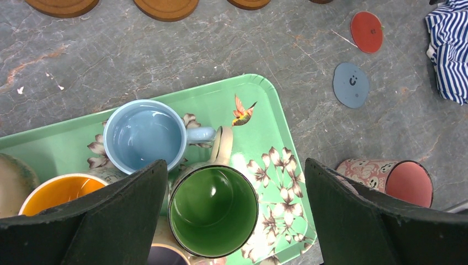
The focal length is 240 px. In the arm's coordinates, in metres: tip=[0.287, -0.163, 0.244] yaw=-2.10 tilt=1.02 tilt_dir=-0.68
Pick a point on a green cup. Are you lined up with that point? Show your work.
Green cup: at (213, 202)
Where the gripper would land, going straight down: (209, 162)
Gap right in the image ≈ 0.021 m
Gap up in the image ≈ -0.061 m
Image right, in the arm's axes = (cos(yaw), sin(yaw)) = (cos(-2.10), sin(-2.10)) = (-0.505, -0.863)
Image up, in the arm's axes = (-sin(yaw), cos(yaw)) = (0.863, -0.505)
Move = gap right · image right + gap up · image up = 0.021 · (-0.505, -0.863) + (-0.061) · (0.863, -0.505) = (-0.063, 0.013) m
Target = tip + move = (0.287, -0.163) + (-0.063, 0.013) = (0.224, -0.150) m
Length of the move = √((-0.063)² + 0.013²) = 0.064 m
Lined up (within 0.02 m)? 0.064 ≥ 0.02, so no
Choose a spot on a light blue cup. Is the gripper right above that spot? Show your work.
Light blue cup: at (147, 134)
Where the gripper would land, going straight down: (209, 162)
Gap right in the image ≈ -0.079 m
Gap up in the image ≈ 0.040 m
Image right, in the arm's axes = (cos(yaw), sin(yaw)) = (cos(-2.10), sin(-2.10)) = (-0.505, -0.863)
Image up, in the arm's axes = (-sin(yaw), cos(yaw)) = (0.863, -0.505)
Move = gap right · image right + gap up · image up = -0.079 · (-0.505, -0.863) + 0.040 · (0.863, -0.505) = (0.074, 0.048) m
Target = tip + move = (0.287, -0.163) + (0.074, 0.048) = (0.361, -0.115) m
Length of the move = √(0.074² + 0.048²) = 0.088 m
Lined up (within 0.02 m)? 0.088 ≥ 0.02, so no
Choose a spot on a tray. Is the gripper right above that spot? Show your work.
Tray: at (60, 148)
Where the gripper would land, going straight down: (209, 162)
Gap right in the image ≈ -0.190 m
Gap up in the image ≈ 0.018 m
Image right, in the arm's axes = (cos(yaw), sin(yaw)) = (cos(-2.10), sin(-2.10)) = (-0.505, -0.863)
Image up, in the arm's axes = (-sin(yaw), cos(yaw)) = (0.863, -0.505)
Move = gap right · image right + gap up · image up = -0.190 · (-0.505, -0.863) + 0.018 · (0.863, -0.505) = (0.111, 0.155) m
Target = tip + move = (0.287, -0.163) + (0.111, 0.155) = (0.398, -0.008) m
Length of the move = √(0.111² + 0.155²) = 0.191 m
Lined up (within 0.02 m)? 0.191 ≥ 0.02, so no
